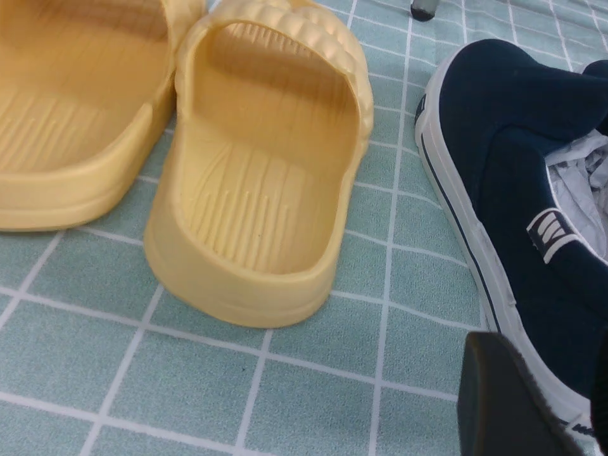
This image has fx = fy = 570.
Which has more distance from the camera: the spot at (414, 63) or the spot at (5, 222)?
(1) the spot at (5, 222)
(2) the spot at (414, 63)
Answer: 2
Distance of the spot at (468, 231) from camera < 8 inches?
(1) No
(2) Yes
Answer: 1
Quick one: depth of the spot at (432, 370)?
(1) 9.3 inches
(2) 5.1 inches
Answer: 1
